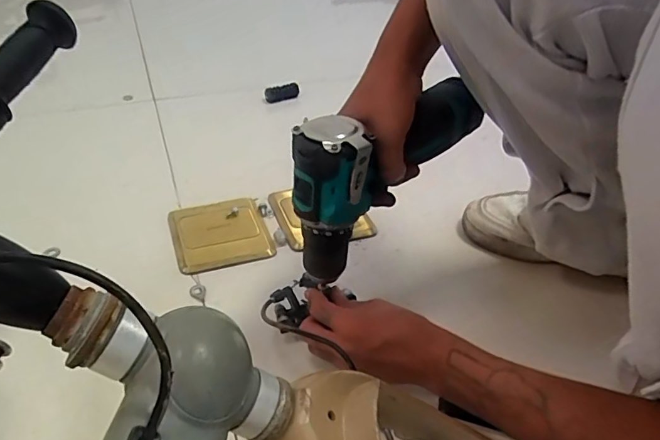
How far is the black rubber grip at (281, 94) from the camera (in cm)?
86.6
